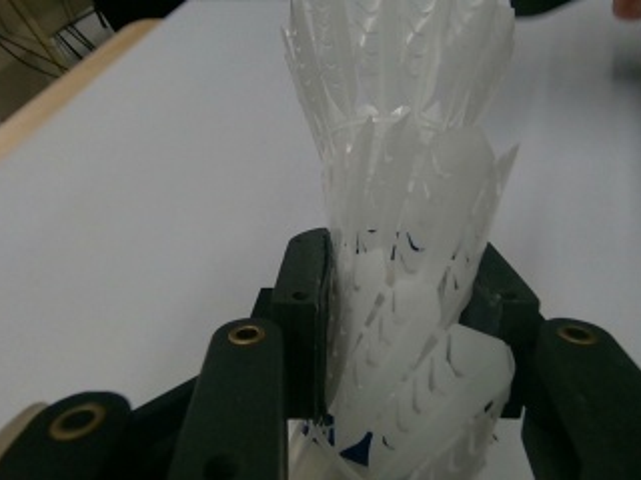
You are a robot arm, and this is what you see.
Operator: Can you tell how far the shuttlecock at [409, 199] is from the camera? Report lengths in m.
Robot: 0.08 meters
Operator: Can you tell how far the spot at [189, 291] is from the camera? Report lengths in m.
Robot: 0.24 meters
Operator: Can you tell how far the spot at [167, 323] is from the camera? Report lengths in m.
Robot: 0.23 meters
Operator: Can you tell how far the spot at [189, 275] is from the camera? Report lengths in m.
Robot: 0.24 meters
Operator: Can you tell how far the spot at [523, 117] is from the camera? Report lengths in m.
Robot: 0.26 meters
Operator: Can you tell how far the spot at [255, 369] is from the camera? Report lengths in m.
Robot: 0.06 meters
